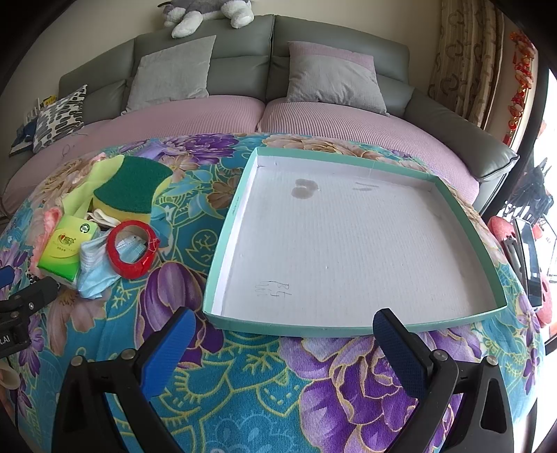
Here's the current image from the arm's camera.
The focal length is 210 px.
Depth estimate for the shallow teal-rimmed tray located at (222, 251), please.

6.4 in

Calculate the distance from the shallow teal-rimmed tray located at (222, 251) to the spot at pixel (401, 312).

6.2 in

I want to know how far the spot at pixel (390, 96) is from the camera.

30.7 in

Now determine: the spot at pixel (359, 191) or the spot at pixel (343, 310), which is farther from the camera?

the spot at pixel (359, 191)

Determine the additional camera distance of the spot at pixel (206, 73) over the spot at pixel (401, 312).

18.9 in

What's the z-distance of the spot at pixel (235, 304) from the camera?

6.2 in

